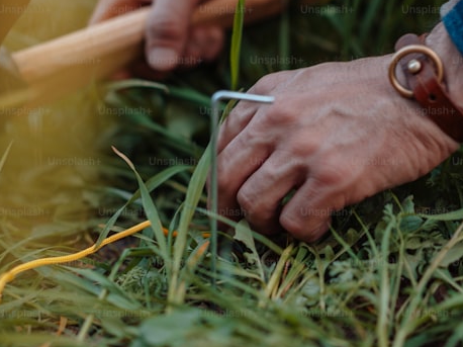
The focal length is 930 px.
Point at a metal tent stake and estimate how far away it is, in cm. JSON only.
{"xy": [213, 167], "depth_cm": 41.9}
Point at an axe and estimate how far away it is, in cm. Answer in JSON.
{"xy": [57, 68], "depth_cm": 56.7}
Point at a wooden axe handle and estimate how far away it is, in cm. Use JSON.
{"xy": [129, 26], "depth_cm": 58.5}
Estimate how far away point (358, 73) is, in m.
0.458
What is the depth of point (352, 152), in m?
0.436
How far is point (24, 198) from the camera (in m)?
0.550
